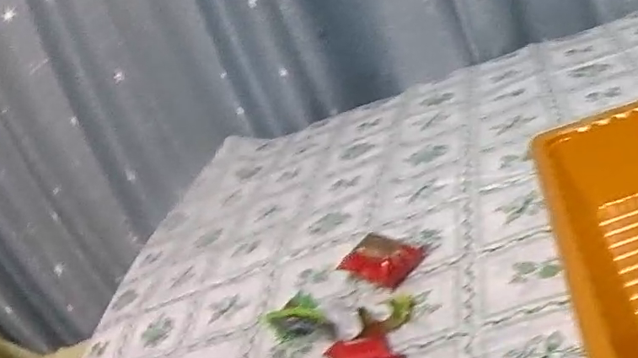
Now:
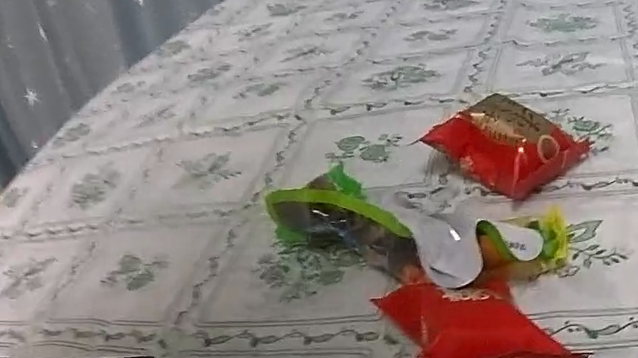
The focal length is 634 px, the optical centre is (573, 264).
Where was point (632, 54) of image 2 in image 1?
[462, 172]
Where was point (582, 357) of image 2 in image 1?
[407, 357]
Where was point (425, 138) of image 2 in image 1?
[339, 266]
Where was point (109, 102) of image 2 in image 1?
[143, 271]
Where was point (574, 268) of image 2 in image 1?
[415, 317]
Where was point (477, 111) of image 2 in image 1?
[360, 246]
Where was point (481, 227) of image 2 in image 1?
[361, 309]
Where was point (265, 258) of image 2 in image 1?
[273, 348]
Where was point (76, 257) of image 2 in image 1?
out of view
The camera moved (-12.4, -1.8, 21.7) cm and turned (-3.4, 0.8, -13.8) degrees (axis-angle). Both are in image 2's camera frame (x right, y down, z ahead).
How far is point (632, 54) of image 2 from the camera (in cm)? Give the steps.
In image 1: (462, 172)
Lens distortion: too large to triangulate
Depth by eye ≈ 38.0 cm
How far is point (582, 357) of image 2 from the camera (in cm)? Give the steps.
In image 1: (407, 357)
Lens distortion: too large to triangulate
Depth by eye ≈ 17.8 cm
